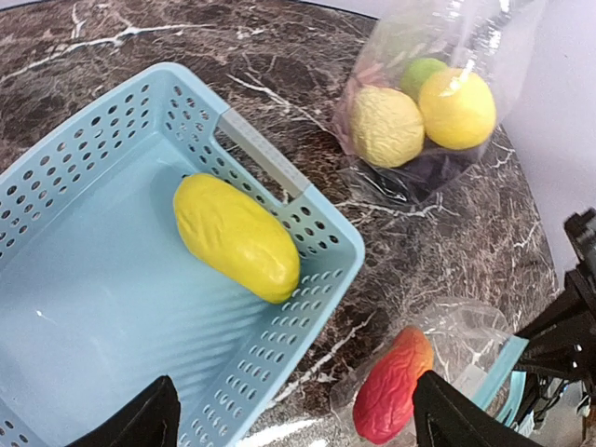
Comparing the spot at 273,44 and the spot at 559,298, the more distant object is the spot at 273,44.
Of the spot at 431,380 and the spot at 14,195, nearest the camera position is the spot at 431,380.
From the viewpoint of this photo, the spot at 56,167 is 0.179 metres away.
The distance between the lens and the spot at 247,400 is 0.176 metres.
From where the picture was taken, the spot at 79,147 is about 0.191 metres away.
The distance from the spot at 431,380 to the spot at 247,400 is 0.132 metres.
